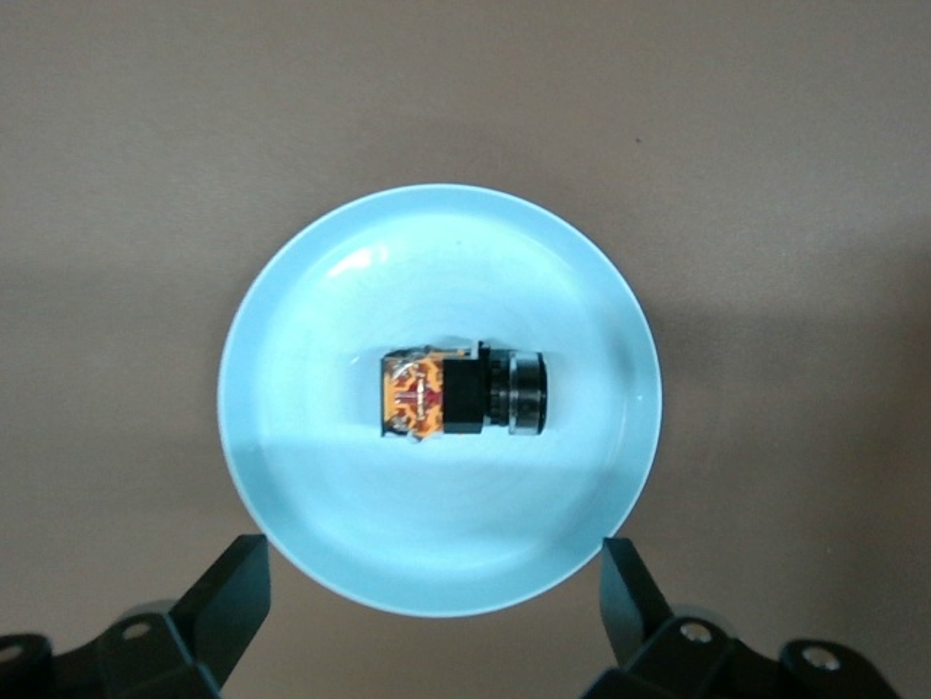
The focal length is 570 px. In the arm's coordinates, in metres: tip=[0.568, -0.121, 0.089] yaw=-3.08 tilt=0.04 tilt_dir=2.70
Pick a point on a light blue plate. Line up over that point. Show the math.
Light blue plate: at (451, 524)
Spot straight below the gripper: (440, 473)
Gap right in the image ≈ 0.005 m
Gap up in the image ≈ -0.024 m
Image right, in the arm's axes = (cos(yaw), sin(yaw)) = (cos(-3.08), sin(-3.08)) = (-0.998, -0.062)
Image up, in the arm's axes = (-sin(yaw), cos(yaw)) = (0.062, -0.998)
Move = gap right × image right + gap up × image up = 0.005 × (-0.998, -0.062) + (-0.024) × (0.062, -0.998) = (-0.006, 0.024) m
Goal = tip + move = (0.568, -0.121) + (-0.006, 0.024) = (0.562, -0.097) m
Distance to move = √((-0.006)² + 0.024²) = 0.025 m
Lined up before moving (within 0.02 m)? 0.025 ≥ 0.02, so no
